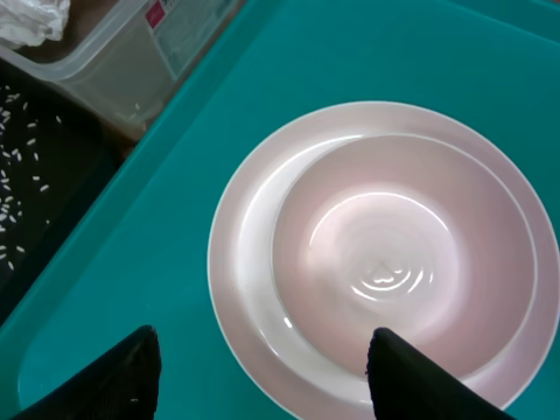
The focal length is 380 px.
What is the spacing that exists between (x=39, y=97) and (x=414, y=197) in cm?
28.6

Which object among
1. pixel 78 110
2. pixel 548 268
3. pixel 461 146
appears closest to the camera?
pixel 548 268

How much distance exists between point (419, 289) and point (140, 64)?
20.6 cm

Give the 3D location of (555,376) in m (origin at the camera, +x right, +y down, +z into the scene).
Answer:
(0.144, 0.087, 0.204)

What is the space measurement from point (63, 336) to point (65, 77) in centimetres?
15.8

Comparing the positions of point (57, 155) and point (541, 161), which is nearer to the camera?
point (541, 161)

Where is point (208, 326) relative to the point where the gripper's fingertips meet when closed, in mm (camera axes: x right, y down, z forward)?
(-39, 36, 132)

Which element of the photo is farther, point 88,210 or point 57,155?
point 57,155

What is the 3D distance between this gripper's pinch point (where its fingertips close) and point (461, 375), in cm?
11.8

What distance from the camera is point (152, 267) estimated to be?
24.0 centimetres

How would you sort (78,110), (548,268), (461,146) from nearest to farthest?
(548,268), (461,146), (78,110)

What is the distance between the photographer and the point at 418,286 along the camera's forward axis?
218 mm

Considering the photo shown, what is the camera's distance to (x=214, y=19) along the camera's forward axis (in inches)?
10.07

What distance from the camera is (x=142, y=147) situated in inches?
9.78

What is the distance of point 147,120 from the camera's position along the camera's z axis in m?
0.258

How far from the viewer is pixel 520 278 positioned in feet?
0.593

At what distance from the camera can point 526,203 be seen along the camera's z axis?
0.698ft

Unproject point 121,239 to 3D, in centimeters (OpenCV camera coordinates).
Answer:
(-10.5, 2.0, 24.7)

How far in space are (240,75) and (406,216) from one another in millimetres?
153

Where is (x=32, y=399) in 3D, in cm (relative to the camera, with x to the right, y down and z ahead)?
(-15.1, 11.6, 22.3)

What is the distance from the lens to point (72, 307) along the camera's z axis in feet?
0.776

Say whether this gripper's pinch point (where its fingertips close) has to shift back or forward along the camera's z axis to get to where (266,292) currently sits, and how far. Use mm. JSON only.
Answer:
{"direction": "forward", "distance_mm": 129}

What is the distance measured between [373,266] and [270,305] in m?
0.065

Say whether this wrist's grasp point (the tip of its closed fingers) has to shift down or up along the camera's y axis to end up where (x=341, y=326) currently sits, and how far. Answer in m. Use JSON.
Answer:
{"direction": "down", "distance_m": 0.031}

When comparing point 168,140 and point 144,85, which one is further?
point 168,140

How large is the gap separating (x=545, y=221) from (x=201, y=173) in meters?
0.203

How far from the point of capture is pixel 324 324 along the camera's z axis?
212 mm
